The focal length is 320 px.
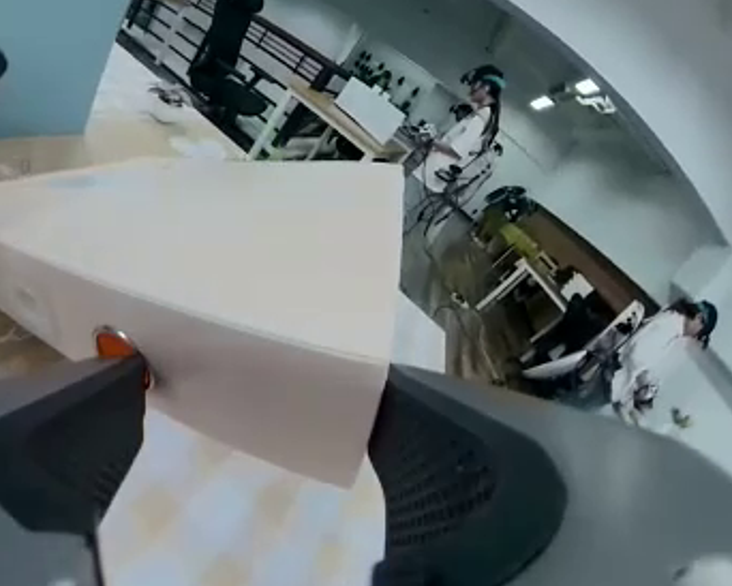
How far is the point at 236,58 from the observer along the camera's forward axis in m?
1.83

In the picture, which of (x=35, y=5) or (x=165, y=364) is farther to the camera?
(x=35, y=5)

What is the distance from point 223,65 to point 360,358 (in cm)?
235.9

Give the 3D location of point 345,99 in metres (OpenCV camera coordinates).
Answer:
(-0.080, -1.364, 2.060)

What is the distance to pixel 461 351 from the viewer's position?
2.72 metres

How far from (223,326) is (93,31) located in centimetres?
42.1

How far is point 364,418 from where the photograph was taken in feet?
0.28

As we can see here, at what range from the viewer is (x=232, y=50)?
1725mm

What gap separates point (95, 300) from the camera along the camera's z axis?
81mm

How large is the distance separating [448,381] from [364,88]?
7.762ft

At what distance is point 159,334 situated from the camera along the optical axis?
0.08 metres

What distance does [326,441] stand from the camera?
9.1 centimetres

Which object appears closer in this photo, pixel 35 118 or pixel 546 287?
pixel 35 118

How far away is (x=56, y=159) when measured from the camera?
0.25 meters

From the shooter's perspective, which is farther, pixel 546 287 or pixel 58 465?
pixel 546 287

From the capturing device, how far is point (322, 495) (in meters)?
0.30

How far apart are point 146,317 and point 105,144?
0.44 meters

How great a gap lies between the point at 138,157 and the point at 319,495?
0.49m

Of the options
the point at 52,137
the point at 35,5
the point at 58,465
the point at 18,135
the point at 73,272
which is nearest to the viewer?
the point at 58,465

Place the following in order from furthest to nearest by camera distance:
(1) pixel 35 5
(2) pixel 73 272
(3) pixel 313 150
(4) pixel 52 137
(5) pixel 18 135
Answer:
(3) pixel 313 150
(4) pixel 52 137
(5) pixel 18 135
(1) pixel 35 5
(2) pixel 73 272

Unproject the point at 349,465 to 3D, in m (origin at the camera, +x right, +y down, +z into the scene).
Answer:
(-0.003, 0.051, 0.096)

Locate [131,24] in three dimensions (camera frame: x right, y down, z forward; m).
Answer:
(-2.606, -3.120, 2.226)

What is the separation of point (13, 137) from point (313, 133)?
3.40m
